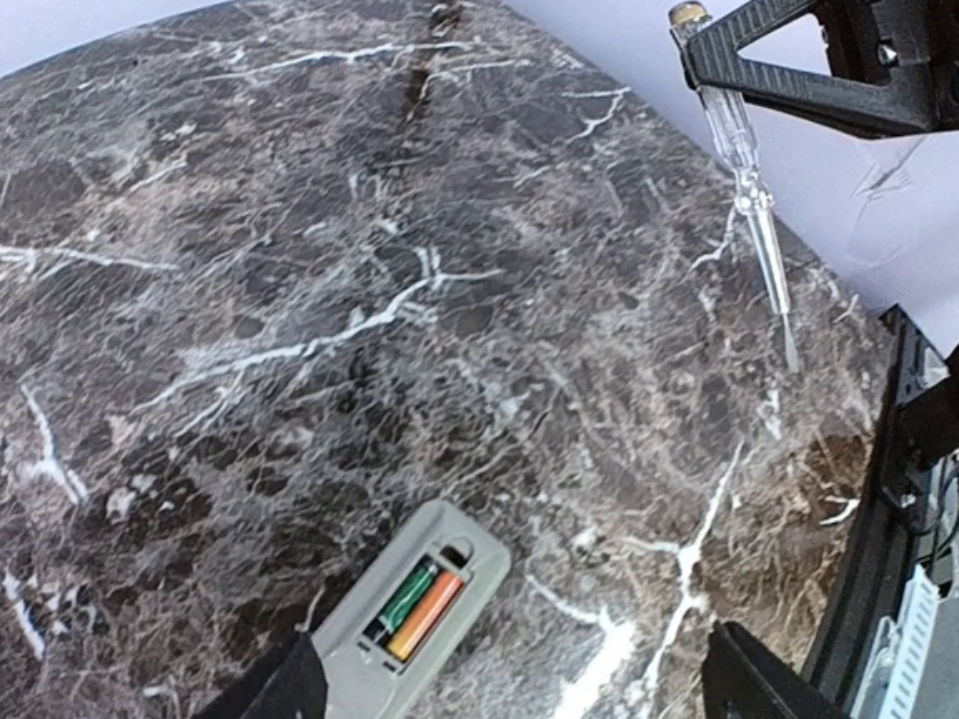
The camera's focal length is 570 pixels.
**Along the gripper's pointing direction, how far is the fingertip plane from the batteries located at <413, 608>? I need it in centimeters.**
9.4

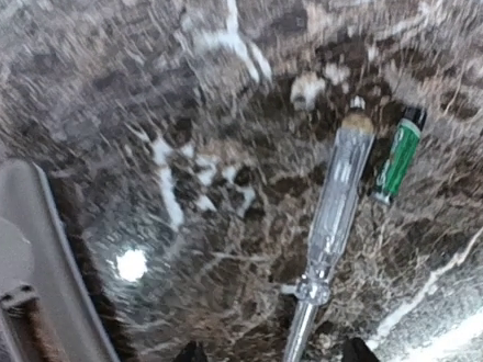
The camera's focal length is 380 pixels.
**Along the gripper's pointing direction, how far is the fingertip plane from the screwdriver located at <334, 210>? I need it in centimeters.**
6.4

